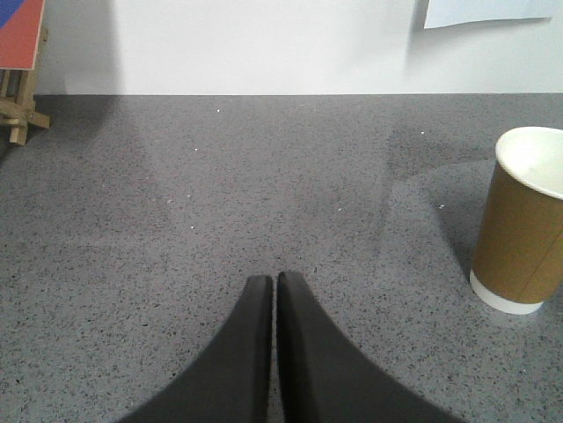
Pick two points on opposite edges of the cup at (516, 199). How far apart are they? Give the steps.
Real size ≈ 14.8 cm
Opposite edges: (516, 129), (516, 313)
Size in pixels = 313 - 129 = 184 px
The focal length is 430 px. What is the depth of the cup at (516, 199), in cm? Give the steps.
Distance from the camera = focal length × real size / size in pixels = 430 × 14.8 / 184 = 34.6 cm
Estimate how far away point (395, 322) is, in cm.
35.0
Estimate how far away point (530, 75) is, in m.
0.64
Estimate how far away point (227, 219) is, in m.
0.45
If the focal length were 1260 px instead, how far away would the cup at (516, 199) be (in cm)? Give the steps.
Distance from the camera = focal length × real size / size in pixels = 1260 × 14.8 / 184 = 101.3 cm
